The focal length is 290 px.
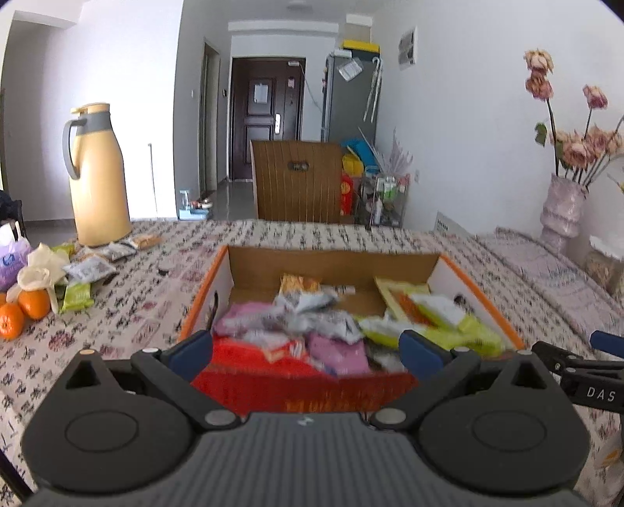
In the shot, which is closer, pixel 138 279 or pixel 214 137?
pixel 138 279

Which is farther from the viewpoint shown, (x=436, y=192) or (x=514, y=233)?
(x=436, y=192)

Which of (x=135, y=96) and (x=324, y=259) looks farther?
(x=135, y=96)

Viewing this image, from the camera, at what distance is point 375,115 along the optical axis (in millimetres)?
2744

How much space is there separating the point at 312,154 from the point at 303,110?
361.6 cm

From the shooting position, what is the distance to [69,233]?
237.8 centimetres

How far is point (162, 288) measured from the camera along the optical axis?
406mm

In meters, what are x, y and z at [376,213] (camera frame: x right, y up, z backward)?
(0.519, 0.352, -2.107)

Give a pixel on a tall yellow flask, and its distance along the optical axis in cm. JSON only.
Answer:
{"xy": [100, 179], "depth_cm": 47.7}

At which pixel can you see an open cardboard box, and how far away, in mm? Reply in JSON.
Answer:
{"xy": [331, 263], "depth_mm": 415}

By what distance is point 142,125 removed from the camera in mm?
2226

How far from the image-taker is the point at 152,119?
2.219 m

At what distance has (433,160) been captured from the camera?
5.272 ft

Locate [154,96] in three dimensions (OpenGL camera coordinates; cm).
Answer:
(-141.2, 152.7, -211.6)

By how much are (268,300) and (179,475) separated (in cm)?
36.3

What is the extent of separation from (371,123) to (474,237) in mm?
2507

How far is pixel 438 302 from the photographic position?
0.318 metres

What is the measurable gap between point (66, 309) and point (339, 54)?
10.298 feet

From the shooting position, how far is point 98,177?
18.60 inches
